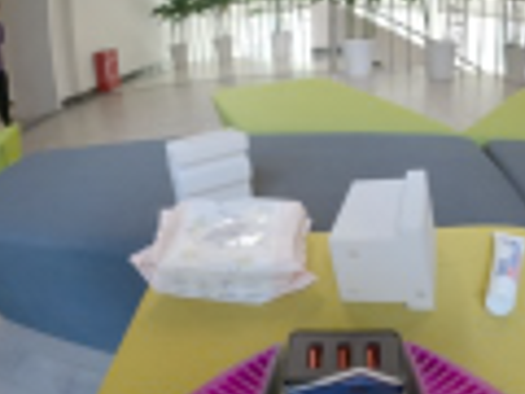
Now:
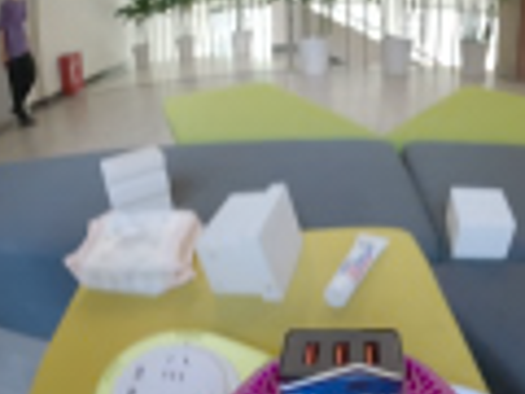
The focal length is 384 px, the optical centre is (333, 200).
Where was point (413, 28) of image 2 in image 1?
[456, 33]
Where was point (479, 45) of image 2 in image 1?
[522, 51]
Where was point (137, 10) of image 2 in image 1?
[174, 10]
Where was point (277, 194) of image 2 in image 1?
[419, 182]
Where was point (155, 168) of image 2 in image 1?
[235, 152]
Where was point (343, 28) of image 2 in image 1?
[387, 31]
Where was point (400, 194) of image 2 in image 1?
[502, 192]
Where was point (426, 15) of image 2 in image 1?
[469, 20]
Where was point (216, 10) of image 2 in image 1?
[255, 12]
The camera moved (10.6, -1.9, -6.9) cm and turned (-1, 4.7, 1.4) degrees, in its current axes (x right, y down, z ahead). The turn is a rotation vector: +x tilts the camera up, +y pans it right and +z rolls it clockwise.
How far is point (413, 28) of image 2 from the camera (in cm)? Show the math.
Same point in image 1: (456, 33)
Lens distortion: too large to triangulate
Estimated depth ~ 459.6 cm
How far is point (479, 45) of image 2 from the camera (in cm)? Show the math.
Same point in image 1: (522, 51)
Lens distortion: too large to triangulate
Estimated depth ~ 403.7 cm
